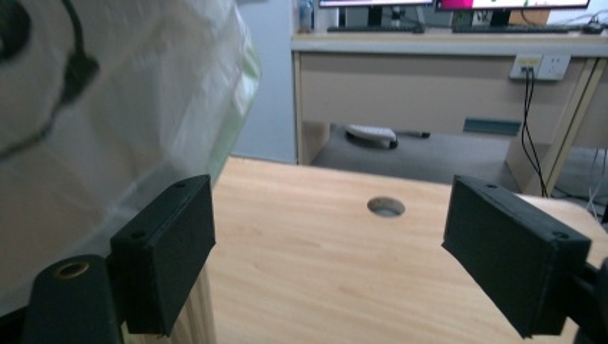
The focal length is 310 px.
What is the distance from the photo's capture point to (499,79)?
1.22 metres

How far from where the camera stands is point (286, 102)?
1.57 m

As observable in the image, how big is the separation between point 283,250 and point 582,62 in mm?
1364

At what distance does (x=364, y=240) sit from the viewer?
35.6cm

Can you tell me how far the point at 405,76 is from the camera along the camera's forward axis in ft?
4.40

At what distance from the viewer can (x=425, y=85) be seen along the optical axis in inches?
52.34

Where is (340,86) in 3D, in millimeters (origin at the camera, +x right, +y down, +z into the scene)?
(179, -405, 1465)

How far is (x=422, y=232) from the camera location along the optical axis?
36.5 centimetres

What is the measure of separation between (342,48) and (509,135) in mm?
805

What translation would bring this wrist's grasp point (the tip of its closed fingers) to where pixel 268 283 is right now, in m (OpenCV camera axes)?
(-0.042, 0.099, 0.189)

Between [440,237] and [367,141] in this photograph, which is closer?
[440,237]

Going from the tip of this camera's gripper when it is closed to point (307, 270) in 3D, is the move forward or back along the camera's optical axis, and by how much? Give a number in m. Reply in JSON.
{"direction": "forward", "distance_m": 0.204}

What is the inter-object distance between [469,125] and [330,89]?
0.64m

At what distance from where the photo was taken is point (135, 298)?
66 mm

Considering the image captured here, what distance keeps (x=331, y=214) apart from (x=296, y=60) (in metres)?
1.22

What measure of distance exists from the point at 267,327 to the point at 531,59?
136.3 cm

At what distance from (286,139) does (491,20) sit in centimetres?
115.7

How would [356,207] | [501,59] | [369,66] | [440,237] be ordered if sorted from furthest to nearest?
[369,66], [501,59], [356,207], [440,237]

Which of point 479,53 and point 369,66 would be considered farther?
point 369,66

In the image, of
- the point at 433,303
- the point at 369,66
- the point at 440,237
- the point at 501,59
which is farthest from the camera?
the point at 369,66

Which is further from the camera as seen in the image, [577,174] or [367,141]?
[367,141]

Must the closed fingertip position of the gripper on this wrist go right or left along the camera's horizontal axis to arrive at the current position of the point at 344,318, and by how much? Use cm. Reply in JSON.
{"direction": "right", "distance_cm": 2.7}

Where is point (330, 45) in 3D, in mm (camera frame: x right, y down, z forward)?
(124, -567, 1379)

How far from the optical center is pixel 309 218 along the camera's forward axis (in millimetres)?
396

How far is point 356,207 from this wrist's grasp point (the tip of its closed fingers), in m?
0.31

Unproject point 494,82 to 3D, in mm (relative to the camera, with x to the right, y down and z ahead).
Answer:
(763, -360, 1232)

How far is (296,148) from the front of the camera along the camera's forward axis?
1677mm
